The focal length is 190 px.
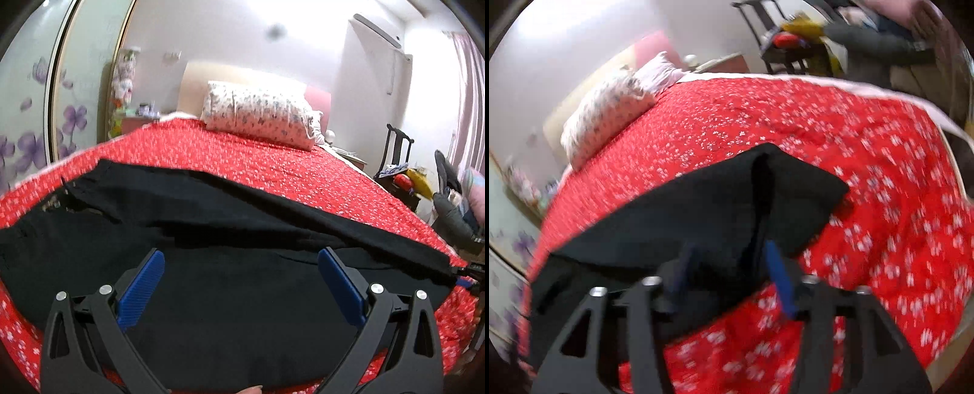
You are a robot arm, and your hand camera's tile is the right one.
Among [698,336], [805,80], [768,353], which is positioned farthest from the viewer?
[805,80]

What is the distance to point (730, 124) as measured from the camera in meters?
0.342

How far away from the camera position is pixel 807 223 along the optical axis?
139 millimetres

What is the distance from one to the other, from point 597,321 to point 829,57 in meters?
1.747

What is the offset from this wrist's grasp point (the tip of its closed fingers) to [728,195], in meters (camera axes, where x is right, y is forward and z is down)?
(-0.004, 0.048, -0.039)

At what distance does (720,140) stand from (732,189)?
171 millimetres

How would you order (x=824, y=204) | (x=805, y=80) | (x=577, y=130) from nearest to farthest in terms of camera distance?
1. (x=824, y=204)
2. (x=805, y=80)
3. (x=577, y=130)

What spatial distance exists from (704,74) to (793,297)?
4.161ft

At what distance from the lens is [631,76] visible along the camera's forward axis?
79.0cm

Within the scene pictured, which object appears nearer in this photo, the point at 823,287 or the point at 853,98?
the point at 823,287

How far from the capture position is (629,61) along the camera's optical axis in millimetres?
1112

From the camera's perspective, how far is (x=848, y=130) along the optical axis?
0.640 ft

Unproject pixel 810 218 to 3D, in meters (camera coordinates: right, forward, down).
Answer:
(0.063, 0.140, 0.016)

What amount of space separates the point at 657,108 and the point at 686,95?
208mm

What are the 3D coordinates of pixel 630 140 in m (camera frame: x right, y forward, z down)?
(-0.421, 0.671, -0.240)

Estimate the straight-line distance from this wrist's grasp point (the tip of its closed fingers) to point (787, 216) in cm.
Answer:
5.3

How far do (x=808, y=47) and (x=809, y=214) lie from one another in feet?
4.483

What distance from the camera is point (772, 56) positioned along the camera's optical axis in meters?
1.073

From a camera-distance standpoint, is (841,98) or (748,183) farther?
(841,98)

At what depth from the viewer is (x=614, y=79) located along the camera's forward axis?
0.763 meters

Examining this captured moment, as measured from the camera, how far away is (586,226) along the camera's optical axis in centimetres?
37.0

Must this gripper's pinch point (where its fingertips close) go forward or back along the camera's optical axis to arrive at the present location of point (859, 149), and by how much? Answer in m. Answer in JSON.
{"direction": "forward", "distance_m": 0.036}

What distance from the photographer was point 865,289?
6.2 centimetres

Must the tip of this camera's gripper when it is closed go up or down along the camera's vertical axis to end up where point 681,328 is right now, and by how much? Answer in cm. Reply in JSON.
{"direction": "down", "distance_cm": 6.7}

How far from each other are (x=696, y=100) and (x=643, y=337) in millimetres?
674

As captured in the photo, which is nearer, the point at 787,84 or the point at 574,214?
the point at 787,84

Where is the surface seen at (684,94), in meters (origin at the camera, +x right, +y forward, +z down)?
(-0.228, 0.788, -0.499)
